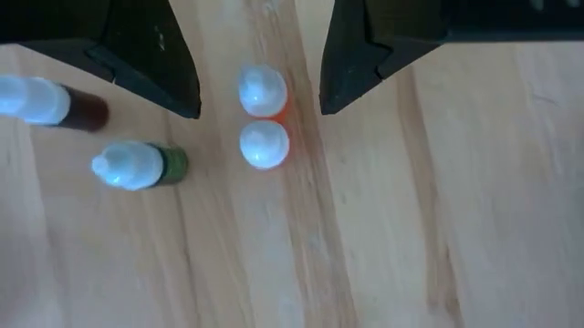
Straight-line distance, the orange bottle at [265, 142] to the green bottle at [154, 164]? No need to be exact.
44 mm
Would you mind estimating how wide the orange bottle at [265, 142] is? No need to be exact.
17 mm
